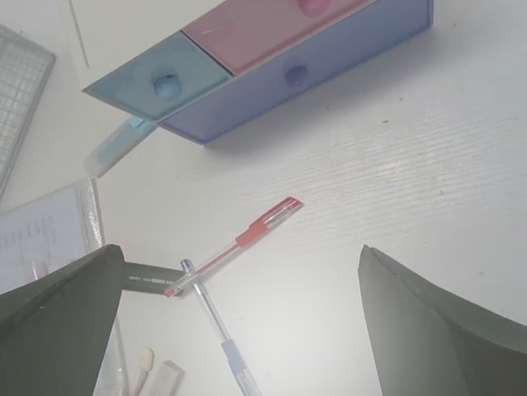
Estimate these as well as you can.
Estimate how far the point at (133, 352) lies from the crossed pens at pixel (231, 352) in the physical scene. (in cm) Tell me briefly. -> ~11.0 centimetres
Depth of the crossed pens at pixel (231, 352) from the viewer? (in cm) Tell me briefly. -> Looks like 38.5 centimetres.
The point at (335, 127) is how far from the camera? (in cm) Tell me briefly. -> 38.4 centimetres or so.
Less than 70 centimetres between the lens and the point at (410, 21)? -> yes
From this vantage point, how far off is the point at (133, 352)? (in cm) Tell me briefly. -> Approximately 42.8 centimetres.
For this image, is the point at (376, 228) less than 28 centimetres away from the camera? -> no
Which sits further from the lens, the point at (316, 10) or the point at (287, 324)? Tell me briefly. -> The point at (287, 324) is further.
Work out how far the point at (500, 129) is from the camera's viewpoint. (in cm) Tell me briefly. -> About 33.6 centimetres from the camera.
